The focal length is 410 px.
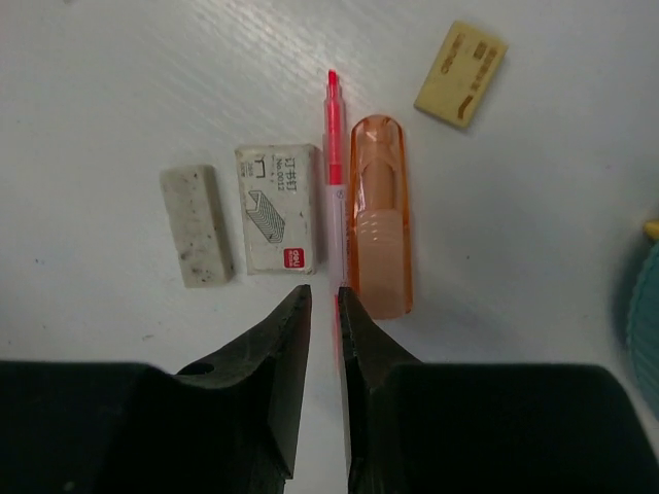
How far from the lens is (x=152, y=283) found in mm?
196

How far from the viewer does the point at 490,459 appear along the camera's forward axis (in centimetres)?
2.9

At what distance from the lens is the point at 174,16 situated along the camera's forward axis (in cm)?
16.3

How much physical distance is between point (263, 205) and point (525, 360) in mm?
137

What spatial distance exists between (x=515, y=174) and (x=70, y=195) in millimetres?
200

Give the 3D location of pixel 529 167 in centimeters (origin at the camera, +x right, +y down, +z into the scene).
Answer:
(7.7, -3.1, 16.3)

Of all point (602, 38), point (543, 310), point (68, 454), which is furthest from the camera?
point (543, 310)

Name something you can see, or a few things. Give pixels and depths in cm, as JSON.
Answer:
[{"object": "grey eraser", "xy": [195, 225], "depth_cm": 17.5}, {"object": "thin red pen", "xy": [333, 153], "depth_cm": 16.6}, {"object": "tan block", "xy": [461, 73], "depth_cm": 14.6}, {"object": "white staple box", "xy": [277, 207], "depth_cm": 16.4}]

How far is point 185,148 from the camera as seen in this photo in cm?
17.7

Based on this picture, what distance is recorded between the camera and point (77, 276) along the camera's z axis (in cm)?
20.0

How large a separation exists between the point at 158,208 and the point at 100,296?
5.9 cm

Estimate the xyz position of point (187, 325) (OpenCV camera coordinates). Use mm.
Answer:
(-75, 41, 200)

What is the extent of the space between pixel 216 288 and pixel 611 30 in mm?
193

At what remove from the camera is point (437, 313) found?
183 millimetres

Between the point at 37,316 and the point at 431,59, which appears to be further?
the point at 37,316

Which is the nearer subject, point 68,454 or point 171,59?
point 68,454

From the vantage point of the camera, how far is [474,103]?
0.487 feet

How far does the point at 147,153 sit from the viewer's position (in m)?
0.180
